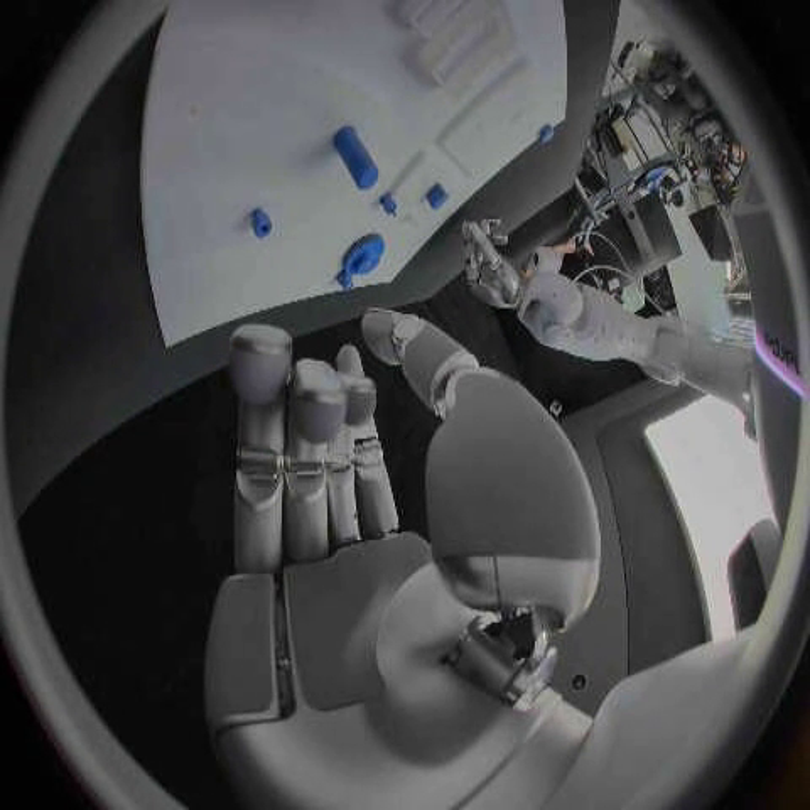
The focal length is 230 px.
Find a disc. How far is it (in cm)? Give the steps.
Location: (358, 259)
Endpoints: (338, 282), (382, 238)
Span in the image = √((382 - 338)² + (282 - 238)²) = 62 px
Actual span ≈ 7.4 cm
Distance = focal length × actual span / span in the image = 230 × 7.4 / 62 = 27.5 cm
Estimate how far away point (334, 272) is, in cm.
27.2
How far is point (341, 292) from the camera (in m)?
0.349
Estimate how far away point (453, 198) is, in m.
0.266
